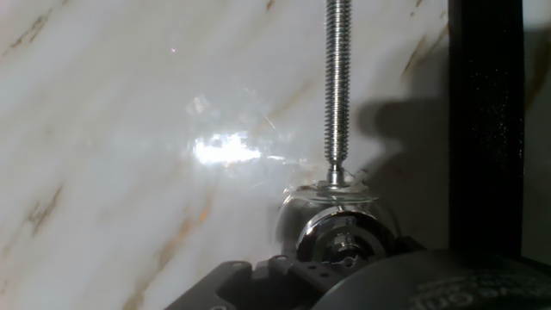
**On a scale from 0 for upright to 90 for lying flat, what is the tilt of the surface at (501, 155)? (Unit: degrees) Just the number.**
86

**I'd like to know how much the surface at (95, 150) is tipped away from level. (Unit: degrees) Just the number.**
0

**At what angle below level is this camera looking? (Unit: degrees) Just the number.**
87

